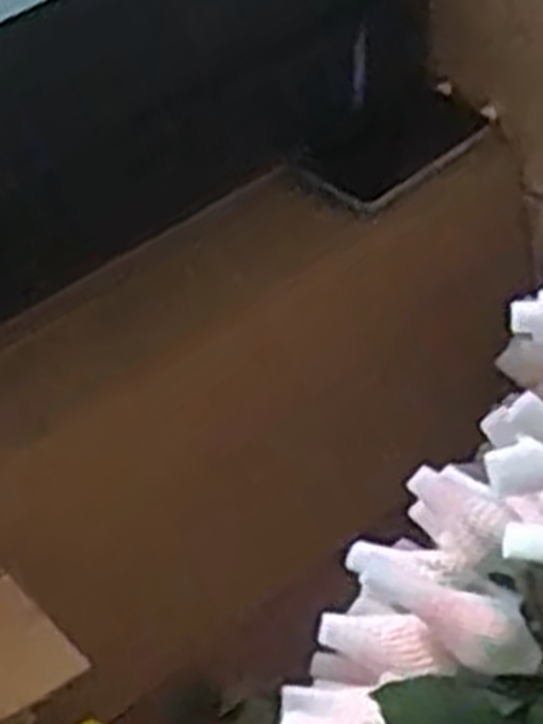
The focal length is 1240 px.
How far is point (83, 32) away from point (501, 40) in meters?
0.391

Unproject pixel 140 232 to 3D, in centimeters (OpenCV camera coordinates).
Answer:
(-9.5, -9.3, 89.9)

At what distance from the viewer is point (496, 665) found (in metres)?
0.580

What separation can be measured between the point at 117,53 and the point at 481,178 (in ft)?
1.104

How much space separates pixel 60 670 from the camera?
633 millimetres

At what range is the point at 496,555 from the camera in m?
0.606

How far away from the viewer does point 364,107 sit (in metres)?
0.999

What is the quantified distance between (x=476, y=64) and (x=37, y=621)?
591 millimetres

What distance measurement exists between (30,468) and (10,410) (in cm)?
3.9

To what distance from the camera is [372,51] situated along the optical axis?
96.4 cm

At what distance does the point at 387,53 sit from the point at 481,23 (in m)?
0.078

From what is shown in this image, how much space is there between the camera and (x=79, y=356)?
822 millimetres

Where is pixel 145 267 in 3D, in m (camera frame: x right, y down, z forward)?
(-0.091, -0.068, 0.894)

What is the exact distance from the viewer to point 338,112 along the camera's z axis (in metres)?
0.976

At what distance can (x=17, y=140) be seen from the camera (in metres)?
0.757

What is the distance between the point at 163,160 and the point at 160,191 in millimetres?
29

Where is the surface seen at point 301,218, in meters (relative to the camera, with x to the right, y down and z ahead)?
(0.021, -0.104, 0.920)

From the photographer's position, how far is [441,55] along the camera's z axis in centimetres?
102.8
